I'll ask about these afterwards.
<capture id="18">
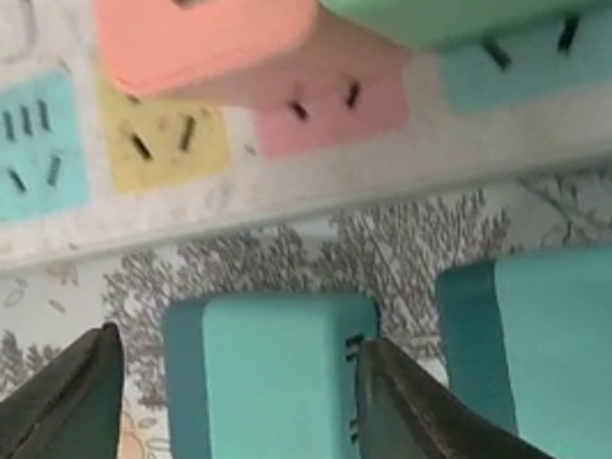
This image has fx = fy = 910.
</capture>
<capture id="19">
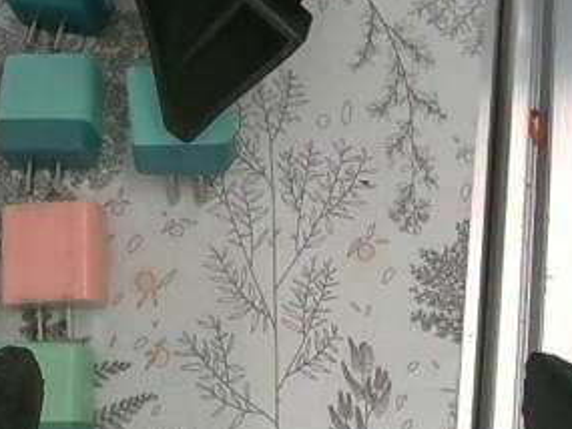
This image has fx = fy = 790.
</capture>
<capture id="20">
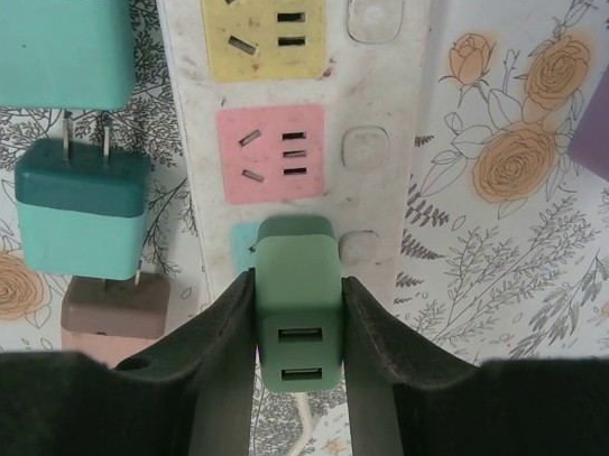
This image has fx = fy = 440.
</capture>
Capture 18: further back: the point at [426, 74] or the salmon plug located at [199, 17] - The point at [426, 74].
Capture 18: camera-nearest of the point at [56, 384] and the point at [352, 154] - The point at [56, 384].
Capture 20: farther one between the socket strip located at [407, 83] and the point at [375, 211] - The point at [375, 211].
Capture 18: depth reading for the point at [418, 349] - 0.209 m.
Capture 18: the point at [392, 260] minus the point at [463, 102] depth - 0.042 m.
